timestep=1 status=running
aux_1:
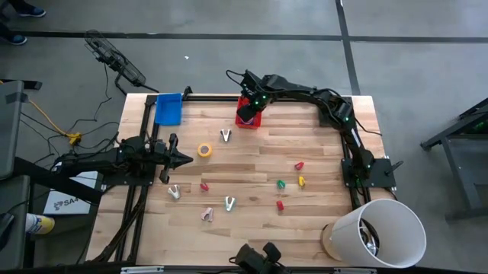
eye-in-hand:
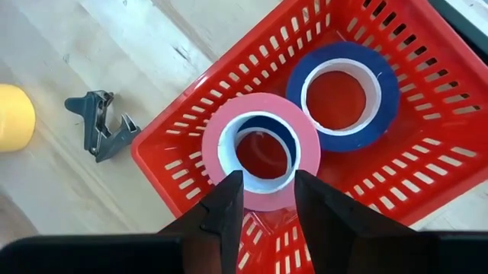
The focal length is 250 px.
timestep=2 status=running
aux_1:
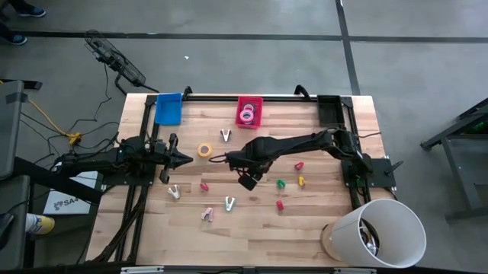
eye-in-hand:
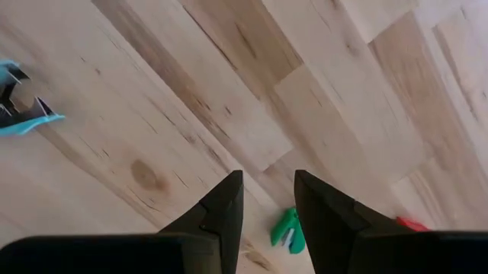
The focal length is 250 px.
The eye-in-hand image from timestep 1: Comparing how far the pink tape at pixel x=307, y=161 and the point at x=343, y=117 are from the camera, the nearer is the pink tape at pixel x=307, y=161.
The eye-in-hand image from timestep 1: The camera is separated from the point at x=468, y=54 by 97 mm.
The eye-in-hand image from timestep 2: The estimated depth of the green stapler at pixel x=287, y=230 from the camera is 211 mm.
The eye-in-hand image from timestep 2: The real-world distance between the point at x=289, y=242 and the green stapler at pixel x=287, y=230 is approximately 12 mm.
